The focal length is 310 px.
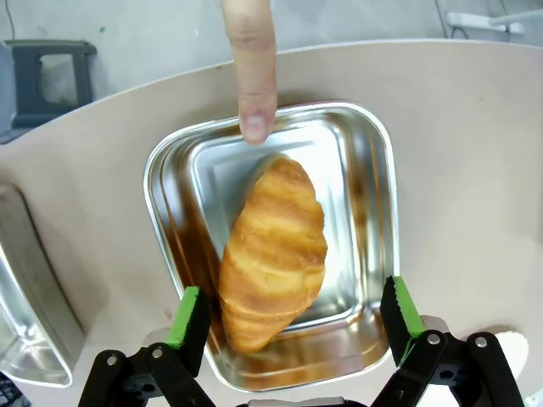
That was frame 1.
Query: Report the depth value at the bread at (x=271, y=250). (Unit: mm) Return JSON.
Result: {"estimate_mm": 174}
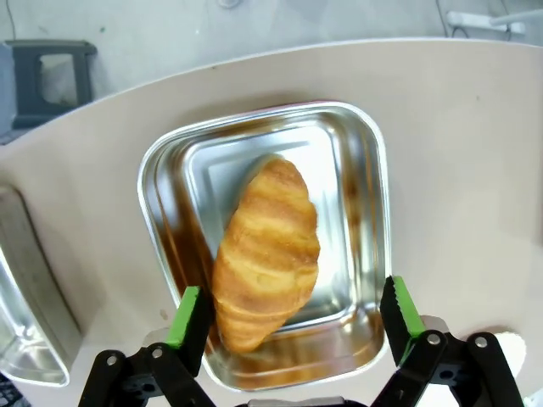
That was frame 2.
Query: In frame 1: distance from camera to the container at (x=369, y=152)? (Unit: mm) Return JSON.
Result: {"estimate_mm": 166}
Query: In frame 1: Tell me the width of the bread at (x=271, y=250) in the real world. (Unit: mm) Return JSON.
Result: {"estimate_mm": 63}
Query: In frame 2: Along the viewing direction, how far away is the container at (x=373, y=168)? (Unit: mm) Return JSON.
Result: {"estimate_mm": 158}
